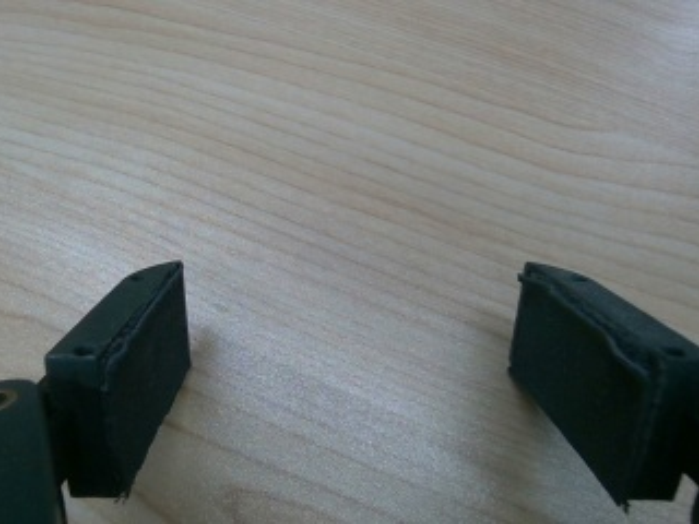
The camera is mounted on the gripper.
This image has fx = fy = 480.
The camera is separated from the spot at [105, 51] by 0.15 m.
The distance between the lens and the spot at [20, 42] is 0.15 m.
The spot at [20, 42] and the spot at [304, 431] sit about 0.16 m from each other.
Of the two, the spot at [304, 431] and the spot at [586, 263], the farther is the spot at [586, 263].
